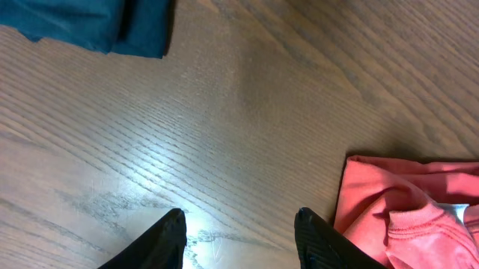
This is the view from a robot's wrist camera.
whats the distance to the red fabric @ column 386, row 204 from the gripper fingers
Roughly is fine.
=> Estimated at 19 cm.
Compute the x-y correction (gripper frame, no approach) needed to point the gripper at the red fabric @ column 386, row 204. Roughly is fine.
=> Shift 13 cm to the right and 8 cm down.
